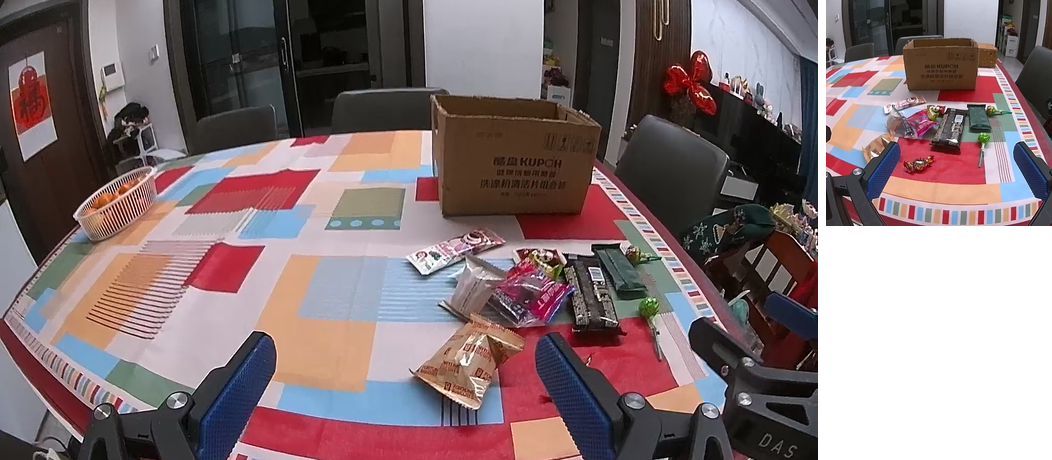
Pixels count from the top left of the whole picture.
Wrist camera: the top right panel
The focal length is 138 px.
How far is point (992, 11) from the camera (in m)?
1.25
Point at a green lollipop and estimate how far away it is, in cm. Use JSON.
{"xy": [983, 139], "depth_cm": 27.0}
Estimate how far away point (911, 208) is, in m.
0.16
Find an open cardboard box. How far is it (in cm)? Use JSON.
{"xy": [941, 69], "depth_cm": 40.9}
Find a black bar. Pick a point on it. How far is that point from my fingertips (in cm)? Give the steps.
Where the fingertips would meet: pixel (958, 139), depth ~ 12.9 cm
Black bar: pixel (952, 129), depth ~ 29.7 cm
Forward = object depth - fingertip depth = 29.7 - 12.9 = 16.8 cm
Right of the fingertips ~ -1.2 cm
Down from the fingertips ~ 2.3 cm
Distance = sqrt(forward**2 + right**2 + down**2) = sqrt(16.8**2 + (-1.2)**2 + 2.3**2) = 17.0 cm
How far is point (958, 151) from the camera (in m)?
0.27
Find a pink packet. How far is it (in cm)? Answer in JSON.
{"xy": [922, 123], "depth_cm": 29.2}
